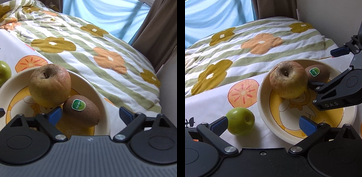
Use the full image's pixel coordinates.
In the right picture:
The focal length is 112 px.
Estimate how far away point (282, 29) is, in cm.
82.4
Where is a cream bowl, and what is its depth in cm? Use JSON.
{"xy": [264, 108], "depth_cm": 20.0}
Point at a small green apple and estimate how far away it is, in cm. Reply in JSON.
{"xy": [241, 121], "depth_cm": 17.6}
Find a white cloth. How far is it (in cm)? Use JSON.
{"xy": [190, 105], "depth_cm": 27.2}
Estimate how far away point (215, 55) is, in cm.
75.0
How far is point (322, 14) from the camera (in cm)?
73.0
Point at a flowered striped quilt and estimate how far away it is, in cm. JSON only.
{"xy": [235, 47], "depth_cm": 74.8}
